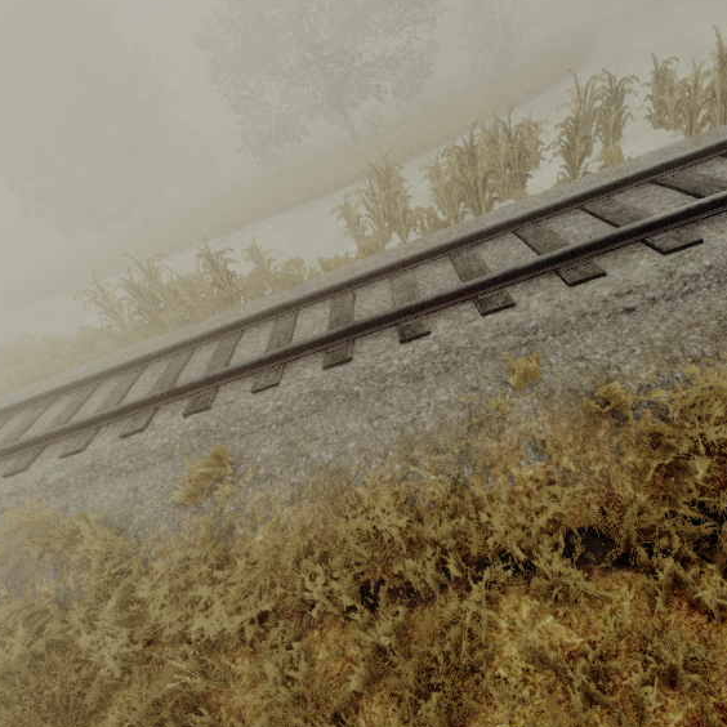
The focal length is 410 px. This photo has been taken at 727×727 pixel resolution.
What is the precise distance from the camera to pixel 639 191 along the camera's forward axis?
18.6 ft

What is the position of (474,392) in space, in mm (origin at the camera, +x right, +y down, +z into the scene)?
(1085, 276, 3980)

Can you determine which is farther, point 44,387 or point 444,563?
point 44,387

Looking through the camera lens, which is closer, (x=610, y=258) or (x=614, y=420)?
(x=614, y=420)

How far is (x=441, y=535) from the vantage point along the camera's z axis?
3.27 meters

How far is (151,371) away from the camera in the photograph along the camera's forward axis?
719 cm

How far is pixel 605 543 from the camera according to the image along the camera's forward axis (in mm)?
3054

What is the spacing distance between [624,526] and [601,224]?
163 inches

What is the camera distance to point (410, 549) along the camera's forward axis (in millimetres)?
3544

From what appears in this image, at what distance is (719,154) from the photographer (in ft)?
17.9

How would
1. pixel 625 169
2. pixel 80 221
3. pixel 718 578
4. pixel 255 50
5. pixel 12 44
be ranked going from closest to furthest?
pixel 718 578
pixel 625 169
pixel 255 50
pixel 12 44
pixel 80 221

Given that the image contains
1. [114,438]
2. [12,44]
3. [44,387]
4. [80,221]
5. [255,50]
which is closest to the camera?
[114,438]

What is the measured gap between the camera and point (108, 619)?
12.3ft

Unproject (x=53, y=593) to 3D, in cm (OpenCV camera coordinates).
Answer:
(-320, 237, 443)

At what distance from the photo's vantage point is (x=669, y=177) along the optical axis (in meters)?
5.52

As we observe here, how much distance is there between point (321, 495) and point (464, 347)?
2.13 m

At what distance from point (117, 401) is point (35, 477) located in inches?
54.8

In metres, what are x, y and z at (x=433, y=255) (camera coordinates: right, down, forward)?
(1.09, -1.68, 6.31)

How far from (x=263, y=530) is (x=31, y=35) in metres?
32.1

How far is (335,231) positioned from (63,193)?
22.6 m

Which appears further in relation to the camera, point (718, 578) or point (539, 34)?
point (539, 34)
